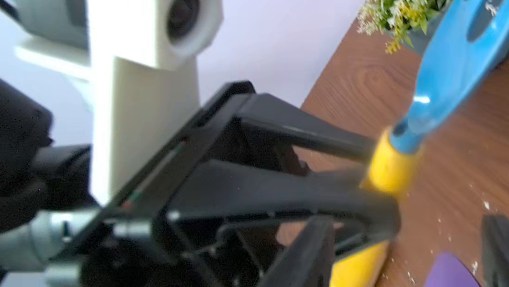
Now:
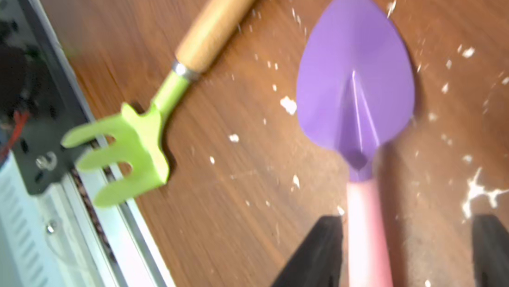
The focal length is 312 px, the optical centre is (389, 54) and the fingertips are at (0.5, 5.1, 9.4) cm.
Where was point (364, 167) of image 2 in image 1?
out of view
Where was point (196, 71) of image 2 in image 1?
out of view
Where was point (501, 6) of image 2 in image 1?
out of view
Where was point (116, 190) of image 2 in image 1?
out of view
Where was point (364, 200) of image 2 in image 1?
out of view
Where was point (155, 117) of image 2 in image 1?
out of view
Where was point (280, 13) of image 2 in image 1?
[400, 275]
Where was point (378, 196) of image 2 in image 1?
out of view
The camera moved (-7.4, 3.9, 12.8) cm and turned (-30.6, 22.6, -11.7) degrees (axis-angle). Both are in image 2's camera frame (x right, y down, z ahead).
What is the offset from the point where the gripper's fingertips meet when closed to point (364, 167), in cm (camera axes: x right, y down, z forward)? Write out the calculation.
In image 1: out of view, so can't triangulate
Depth: about 18.3 cm
Right of the camera: about -1.5 cm
Down from the camera: about 6.2 cm
Offset = (right, down, depth) - fingertips = (-1.5, 6.2, 18.3) - (0.5, 5.1, 9.4) = (-2.0, 1.1, 8.9) cm
Would closing now pinch that exact spot? no
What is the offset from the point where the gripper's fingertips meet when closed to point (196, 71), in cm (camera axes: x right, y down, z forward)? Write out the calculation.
In image 1: out of view, so can't triangulate
Depth: about 23.9 cm
Right of the camera = (x - centre x) * depth / focal length = (196 - 389) * 23.9 / 312 = -14.8 cm
Down from the camera = (y - centre y) * depth / focal length = (71 - 54) * 23.9 / 312 = 1.3 cm
Offset = (right, down, depth) - fingertips = (-14.8, 1.3, 23.9) - (0.5, 5.1, 9.4) = (-15.3, -3.8, 14.5) cm
Would closing now pinch that exact spot? no
